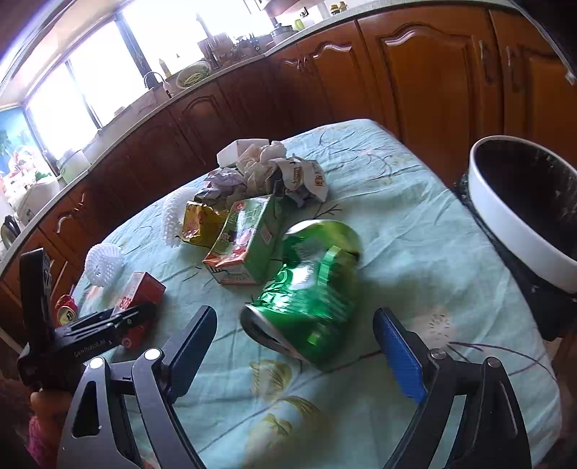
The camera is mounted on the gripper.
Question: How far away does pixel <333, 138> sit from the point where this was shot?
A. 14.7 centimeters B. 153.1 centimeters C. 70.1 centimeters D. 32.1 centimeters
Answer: D.

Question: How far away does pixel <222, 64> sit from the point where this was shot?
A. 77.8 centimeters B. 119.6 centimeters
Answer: B.

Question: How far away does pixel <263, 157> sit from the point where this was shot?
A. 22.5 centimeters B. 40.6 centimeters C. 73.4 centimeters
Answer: A.

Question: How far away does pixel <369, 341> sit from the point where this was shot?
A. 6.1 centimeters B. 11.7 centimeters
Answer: B.

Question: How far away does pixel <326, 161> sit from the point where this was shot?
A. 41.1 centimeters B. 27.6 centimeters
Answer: B.

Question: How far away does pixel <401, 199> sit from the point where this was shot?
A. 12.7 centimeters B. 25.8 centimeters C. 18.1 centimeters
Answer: C.

